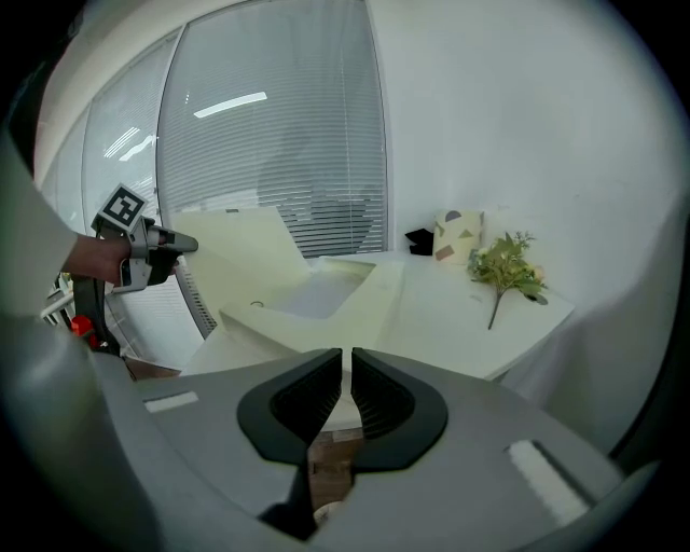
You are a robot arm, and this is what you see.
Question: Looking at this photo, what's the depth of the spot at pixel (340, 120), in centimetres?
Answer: About 52.2cm.

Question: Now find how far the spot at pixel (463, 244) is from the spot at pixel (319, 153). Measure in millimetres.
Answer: About 631mm.

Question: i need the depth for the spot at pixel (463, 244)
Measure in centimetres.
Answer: About 46.5cm.

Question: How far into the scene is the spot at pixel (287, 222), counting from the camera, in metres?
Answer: About 0.647m.

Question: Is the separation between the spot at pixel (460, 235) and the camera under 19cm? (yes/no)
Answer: No.

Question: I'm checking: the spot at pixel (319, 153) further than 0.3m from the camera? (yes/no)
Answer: Yes.

